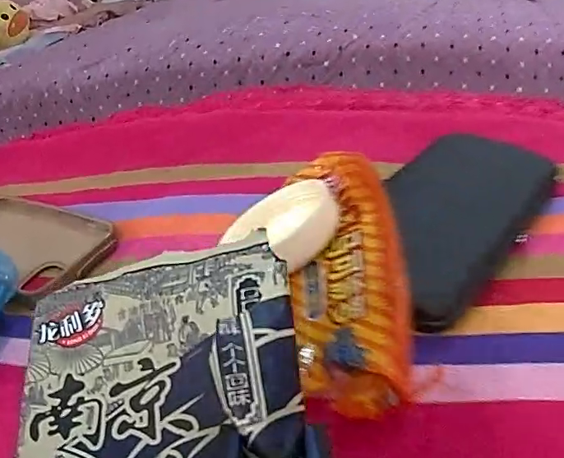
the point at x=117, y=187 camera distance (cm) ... 35
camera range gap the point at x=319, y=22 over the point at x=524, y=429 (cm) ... 83
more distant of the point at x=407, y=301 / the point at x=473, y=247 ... point at x=473, y=247
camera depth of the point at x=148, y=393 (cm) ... 13
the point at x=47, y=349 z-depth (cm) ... 15
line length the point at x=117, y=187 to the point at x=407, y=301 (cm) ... 24
